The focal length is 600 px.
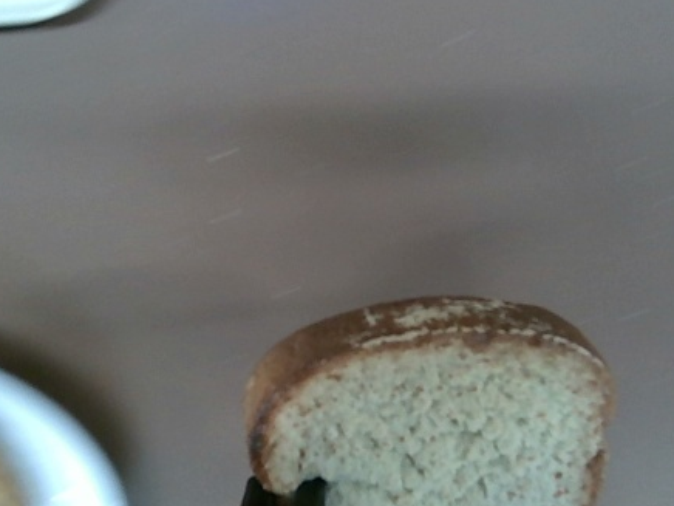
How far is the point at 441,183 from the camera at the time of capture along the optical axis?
302 millimetres

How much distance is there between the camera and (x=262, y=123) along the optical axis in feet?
0.907

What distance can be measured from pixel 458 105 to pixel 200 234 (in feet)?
0.451

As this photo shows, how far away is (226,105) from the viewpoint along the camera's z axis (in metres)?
0.271

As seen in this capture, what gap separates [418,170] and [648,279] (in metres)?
0.158

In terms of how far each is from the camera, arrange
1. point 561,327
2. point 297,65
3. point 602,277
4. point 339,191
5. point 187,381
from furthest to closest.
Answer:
1. point 602,277
2. point 187,381
3. point 339,191
4. point 297,65
5. point 561,327

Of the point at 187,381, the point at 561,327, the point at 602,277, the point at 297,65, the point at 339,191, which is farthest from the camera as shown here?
the point at 602,277

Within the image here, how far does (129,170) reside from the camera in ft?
0.894

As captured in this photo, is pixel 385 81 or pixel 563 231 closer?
pixel 385 81

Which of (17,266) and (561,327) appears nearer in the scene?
(561,327)

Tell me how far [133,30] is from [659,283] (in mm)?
308

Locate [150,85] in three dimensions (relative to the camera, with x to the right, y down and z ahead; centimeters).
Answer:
(-8.1, -7.2, 26.2)

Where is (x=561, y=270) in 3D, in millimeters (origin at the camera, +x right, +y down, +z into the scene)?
(124, 10, 333)

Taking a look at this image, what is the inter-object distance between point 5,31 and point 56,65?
0.022 meters

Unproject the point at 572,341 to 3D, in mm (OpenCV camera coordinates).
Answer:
(60, 23, 151)

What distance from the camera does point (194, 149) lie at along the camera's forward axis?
0.901 ft

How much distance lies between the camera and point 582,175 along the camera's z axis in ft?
1.032

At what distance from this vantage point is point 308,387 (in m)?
0.140

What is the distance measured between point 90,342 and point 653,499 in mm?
390

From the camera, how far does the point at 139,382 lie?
1.019ft

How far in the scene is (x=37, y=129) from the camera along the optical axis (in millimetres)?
260

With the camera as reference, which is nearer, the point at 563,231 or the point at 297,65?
the point at 297,65

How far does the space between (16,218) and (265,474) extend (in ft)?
0.632
